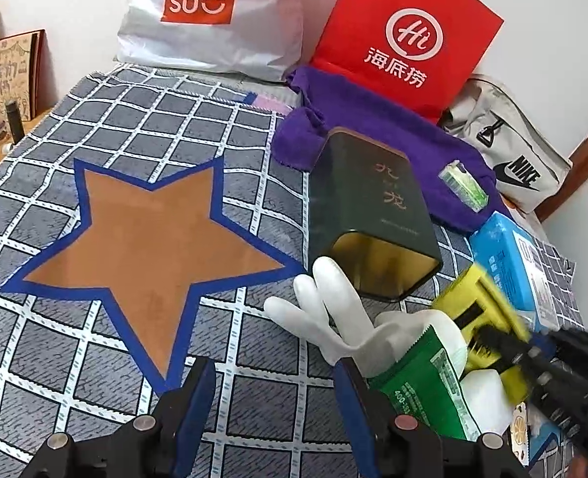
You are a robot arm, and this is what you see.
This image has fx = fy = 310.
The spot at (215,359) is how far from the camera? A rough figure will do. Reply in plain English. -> Close to 154 mm.
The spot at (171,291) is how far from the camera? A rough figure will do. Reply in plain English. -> Close to 170 mm.
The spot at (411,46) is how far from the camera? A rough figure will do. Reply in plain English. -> Close to 358 mm.
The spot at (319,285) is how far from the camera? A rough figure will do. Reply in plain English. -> Close to 179 mm.
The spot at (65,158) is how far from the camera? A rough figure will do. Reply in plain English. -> Close to 196 mm.
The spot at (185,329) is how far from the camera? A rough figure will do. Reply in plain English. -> Close to 159 mm.
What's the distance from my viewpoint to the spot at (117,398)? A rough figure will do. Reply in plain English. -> Around 122 mm.
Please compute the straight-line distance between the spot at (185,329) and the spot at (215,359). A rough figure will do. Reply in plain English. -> The distance is about 25 mm.
